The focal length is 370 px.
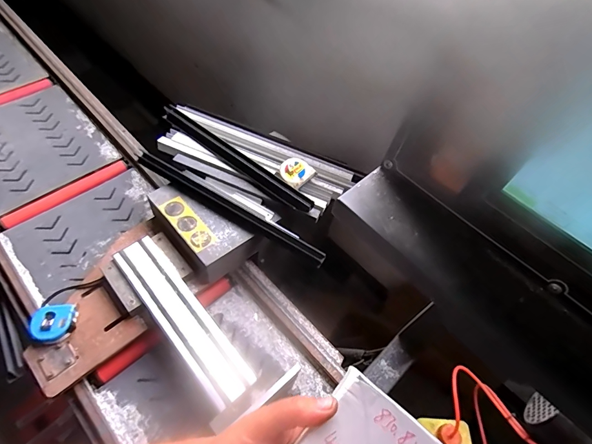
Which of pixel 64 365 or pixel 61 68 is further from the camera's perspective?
pixel 61 68

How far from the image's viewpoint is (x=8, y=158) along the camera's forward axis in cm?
94.2

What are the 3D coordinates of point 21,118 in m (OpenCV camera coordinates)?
(-0.763, -0.288, 1.019)

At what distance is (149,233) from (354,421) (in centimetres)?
64.5

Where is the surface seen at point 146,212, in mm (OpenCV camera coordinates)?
(-360, -23, 882)

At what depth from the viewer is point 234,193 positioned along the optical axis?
0.80 m

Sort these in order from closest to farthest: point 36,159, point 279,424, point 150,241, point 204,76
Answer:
point 279,424, point 150,241, point 36,159, point 204,76

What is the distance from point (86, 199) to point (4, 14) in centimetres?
95.1

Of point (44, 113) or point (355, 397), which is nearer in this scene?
point (355, 397)

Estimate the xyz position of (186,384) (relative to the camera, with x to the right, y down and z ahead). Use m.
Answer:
(-0.204, 0.301, 0.680)

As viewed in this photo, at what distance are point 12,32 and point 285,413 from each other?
5.080ft

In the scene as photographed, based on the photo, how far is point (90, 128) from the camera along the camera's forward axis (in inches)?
40.26

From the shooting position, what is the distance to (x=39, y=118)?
1.03 meters

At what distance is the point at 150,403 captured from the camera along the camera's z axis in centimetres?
66.2

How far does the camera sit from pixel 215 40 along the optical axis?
186.3 centimetres

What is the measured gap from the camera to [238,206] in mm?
789

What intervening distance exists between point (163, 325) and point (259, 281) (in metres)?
0.22

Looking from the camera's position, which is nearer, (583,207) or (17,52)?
(583,207)

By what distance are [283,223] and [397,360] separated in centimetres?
38.0

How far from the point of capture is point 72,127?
3.344 ft

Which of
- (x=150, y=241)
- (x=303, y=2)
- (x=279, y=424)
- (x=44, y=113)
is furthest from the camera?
(x=303, y=2)

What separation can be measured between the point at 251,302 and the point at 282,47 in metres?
1.46

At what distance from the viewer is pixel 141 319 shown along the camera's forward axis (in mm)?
697
